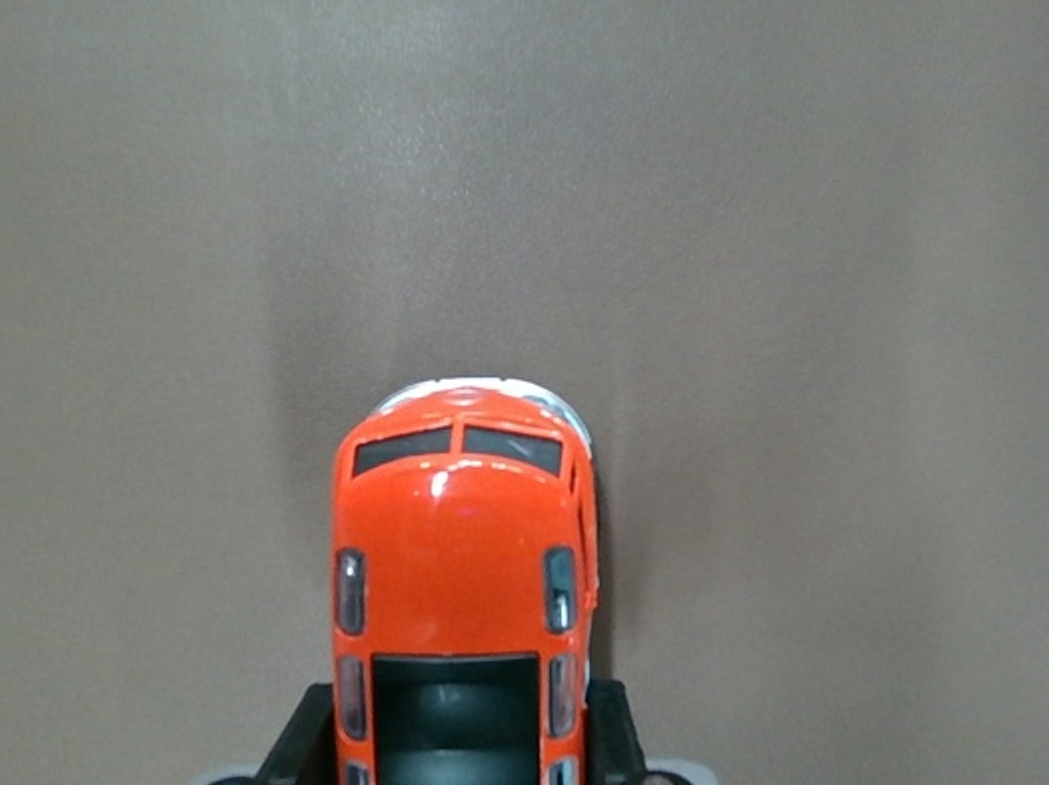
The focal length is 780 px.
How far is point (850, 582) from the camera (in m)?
0.17
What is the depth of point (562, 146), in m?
0.17
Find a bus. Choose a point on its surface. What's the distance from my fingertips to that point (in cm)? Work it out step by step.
Where the fingertips would meet: pixel (467, 722), depth ≈ 16.4 cm
Bus: pixel (462, 482), depth ≈ 12.1 cm
Ahead = object depth - fingertip depth = 12.1 - 16.4 = -4.3 cm
Right of the fingertips ≈ 0.2 cm
Down from the fingertips ≈ -5.4 cm
Total distance = √(ahead² + right² + down²) = √((-4.3)² + 0.2² + (-5.4)²) = 6.9 cm
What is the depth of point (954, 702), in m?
0.18
